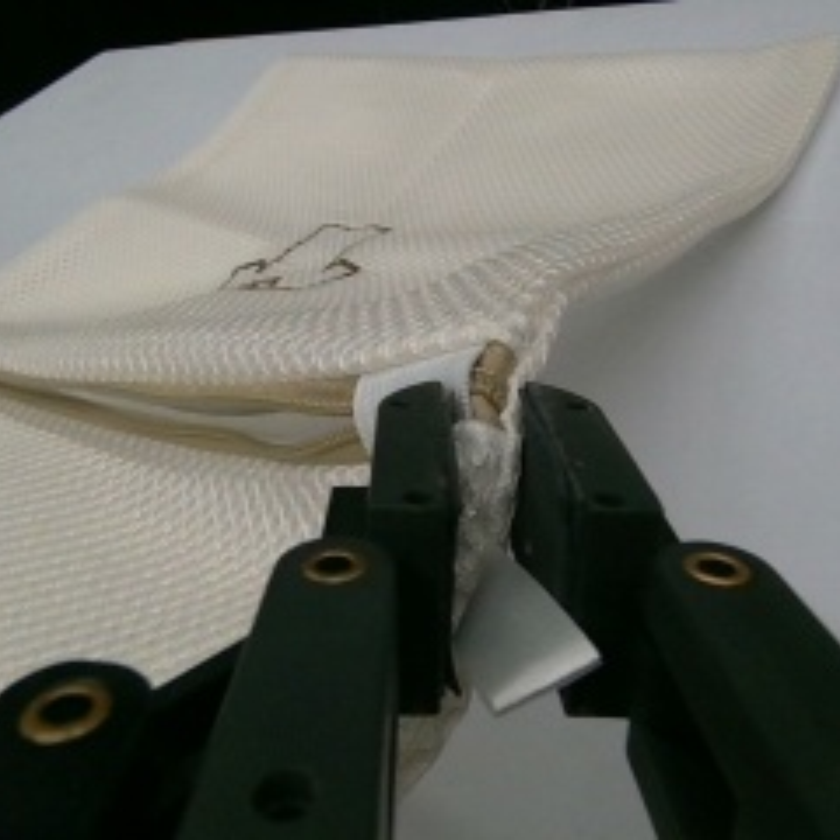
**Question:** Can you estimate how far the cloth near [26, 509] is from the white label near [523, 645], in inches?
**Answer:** roughly 6.2 inches

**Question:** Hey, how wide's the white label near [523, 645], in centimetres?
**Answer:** Around 1.3 centimetres, I'd say.

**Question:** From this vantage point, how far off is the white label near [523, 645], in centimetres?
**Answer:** The depth is 7.8 centimetres.

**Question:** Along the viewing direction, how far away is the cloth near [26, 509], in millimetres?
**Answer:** I'd say 191 millimetres.

